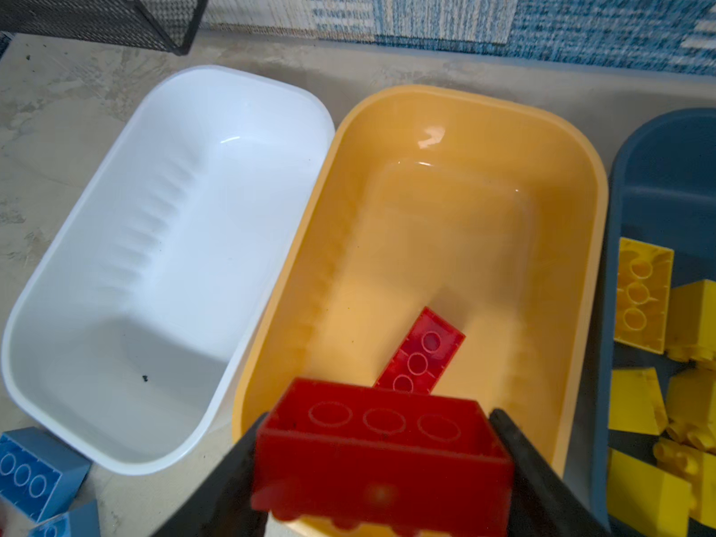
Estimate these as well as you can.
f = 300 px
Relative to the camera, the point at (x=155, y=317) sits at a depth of 0.267 meters.
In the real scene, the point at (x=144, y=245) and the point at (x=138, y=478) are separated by 0.169 meters, point to point.
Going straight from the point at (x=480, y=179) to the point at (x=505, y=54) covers 0.144 meters.
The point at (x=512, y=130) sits 0.188 meters from the camera.
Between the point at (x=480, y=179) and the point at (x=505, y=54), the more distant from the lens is the point at (x=505, y=54).
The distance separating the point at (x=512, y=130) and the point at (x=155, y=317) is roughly 0.306 meters.
